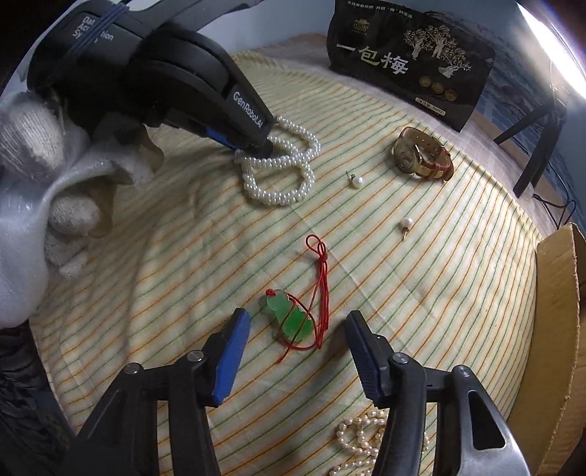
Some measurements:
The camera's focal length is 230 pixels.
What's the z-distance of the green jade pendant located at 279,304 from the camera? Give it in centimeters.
Looks like 12.2 cm.

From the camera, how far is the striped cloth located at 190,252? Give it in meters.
Roughly 0.137 m.

